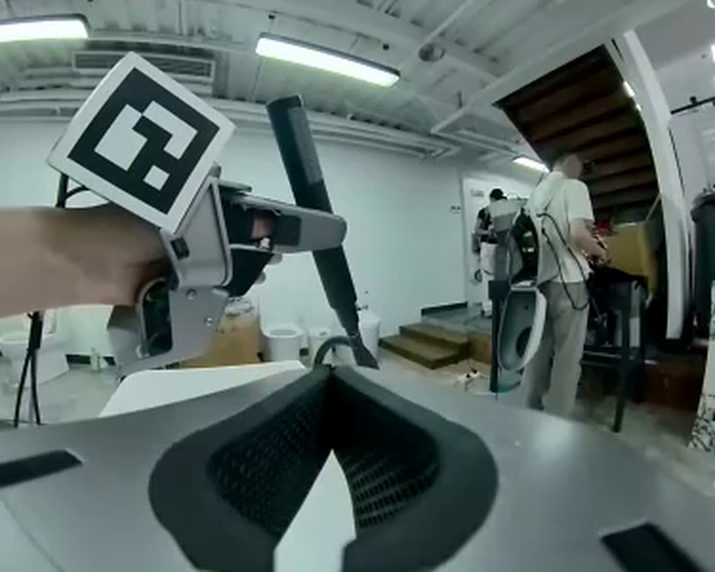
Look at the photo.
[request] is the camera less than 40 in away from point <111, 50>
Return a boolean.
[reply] False
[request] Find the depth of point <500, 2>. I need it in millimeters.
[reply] About 1697 mm.
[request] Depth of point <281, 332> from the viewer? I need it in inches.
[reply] I'd estimate 123.6 in.
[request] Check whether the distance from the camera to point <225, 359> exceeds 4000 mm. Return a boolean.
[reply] False
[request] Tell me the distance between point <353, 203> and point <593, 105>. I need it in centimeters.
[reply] Roughly 342.3 cm in a straight line.
